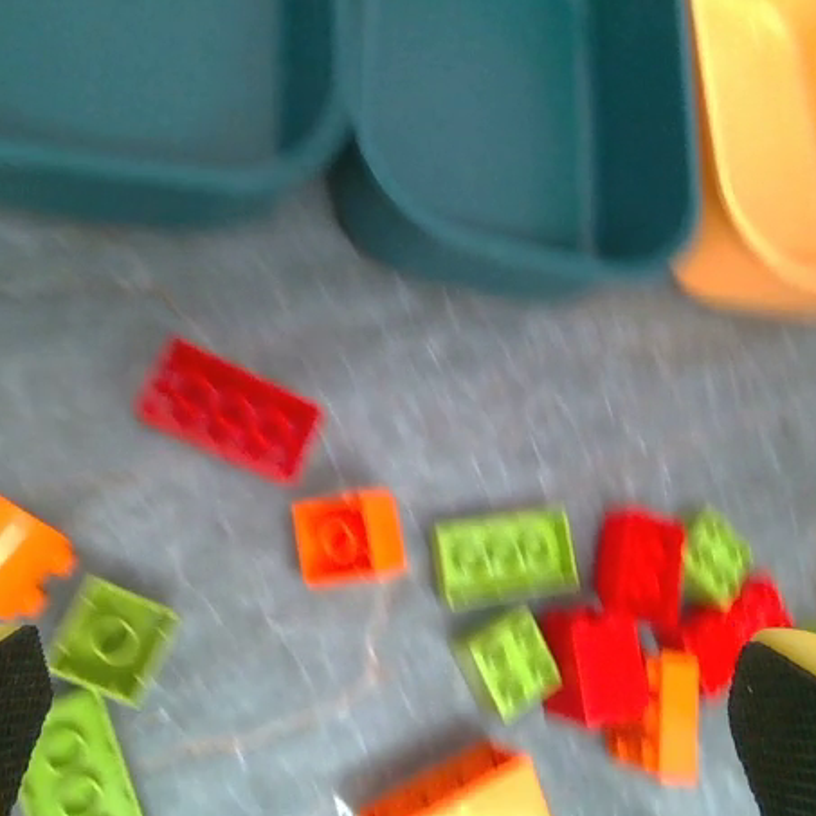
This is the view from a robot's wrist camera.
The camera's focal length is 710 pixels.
Would the NumPy slice img[:, img.shape[1] // 2:] include the red lego at 199,397?
No
If the gripper slid straight sideways into the red lego at 199,397, which side of the red lego at 199,397, as the camera sees it, would take the hit, left or right?
Right
